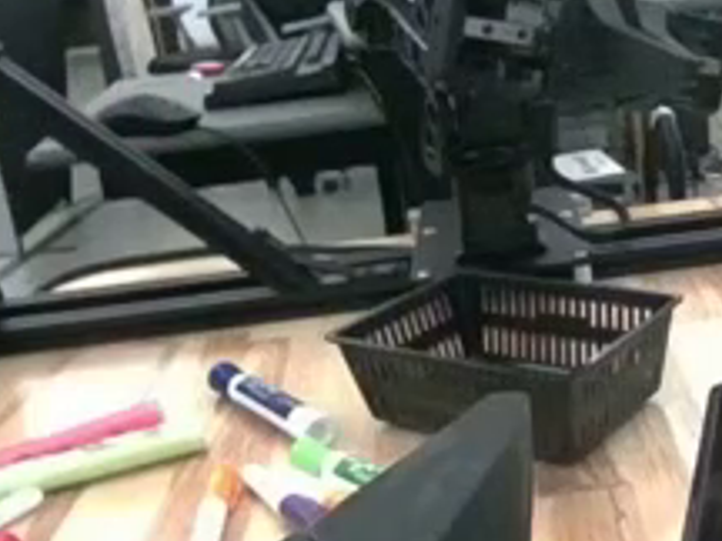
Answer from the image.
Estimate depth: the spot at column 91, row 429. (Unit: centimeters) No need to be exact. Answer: 63
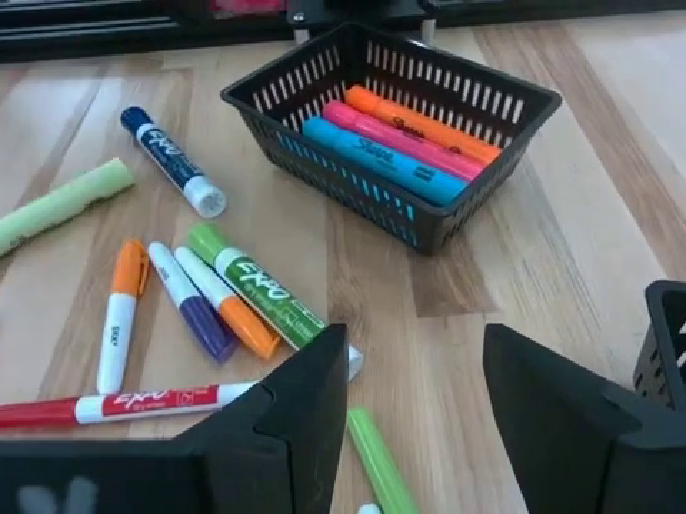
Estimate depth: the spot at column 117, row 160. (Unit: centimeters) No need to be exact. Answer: 29
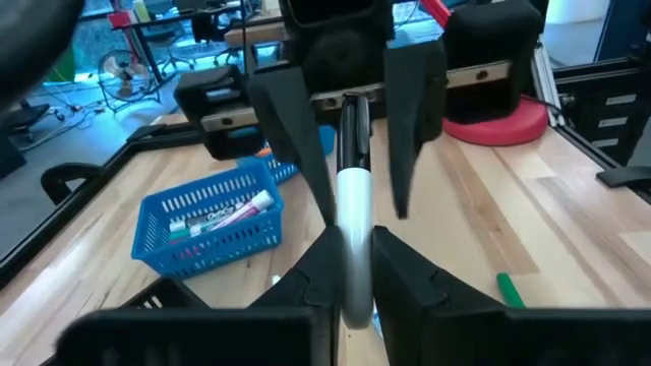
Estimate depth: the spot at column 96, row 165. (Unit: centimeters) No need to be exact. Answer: 56
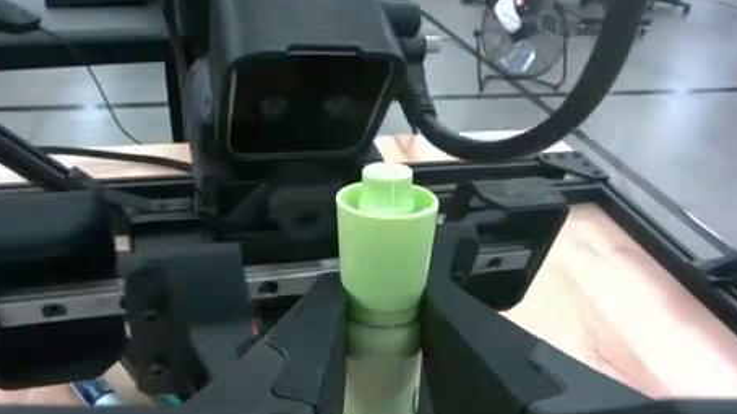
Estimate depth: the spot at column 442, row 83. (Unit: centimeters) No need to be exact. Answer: 316
